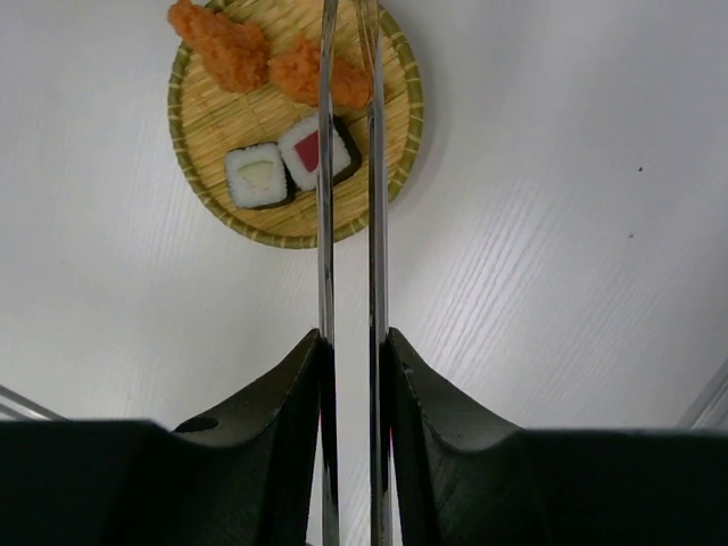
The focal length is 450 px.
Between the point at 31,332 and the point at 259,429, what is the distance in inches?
17.76

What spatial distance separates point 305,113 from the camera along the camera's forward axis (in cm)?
30.7

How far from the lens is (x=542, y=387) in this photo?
0.33 metres

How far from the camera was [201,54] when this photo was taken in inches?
10.86

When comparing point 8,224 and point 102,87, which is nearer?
point 102,87

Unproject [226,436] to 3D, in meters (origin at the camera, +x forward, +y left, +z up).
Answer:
(0.067, 0.021, -0.024)

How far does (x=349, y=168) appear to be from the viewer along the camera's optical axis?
289 mm

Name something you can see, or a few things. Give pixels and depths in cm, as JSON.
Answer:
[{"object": "woven plate", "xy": [216, 125], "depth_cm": 31.5}]

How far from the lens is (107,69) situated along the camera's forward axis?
1.090ft

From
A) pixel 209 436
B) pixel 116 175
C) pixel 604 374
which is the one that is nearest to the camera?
pixel 209 436

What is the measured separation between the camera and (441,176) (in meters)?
0.30

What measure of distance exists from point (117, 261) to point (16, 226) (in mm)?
101

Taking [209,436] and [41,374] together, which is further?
[41,374]

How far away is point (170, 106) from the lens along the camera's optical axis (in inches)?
12.14

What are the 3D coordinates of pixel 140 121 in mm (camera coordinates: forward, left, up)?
(337, 171, 119)

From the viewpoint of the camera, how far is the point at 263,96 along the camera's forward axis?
1.012 ft

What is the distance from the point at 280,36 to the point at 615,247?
26.4 centimetres

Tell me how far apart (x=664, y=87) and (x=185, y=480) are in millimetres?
330
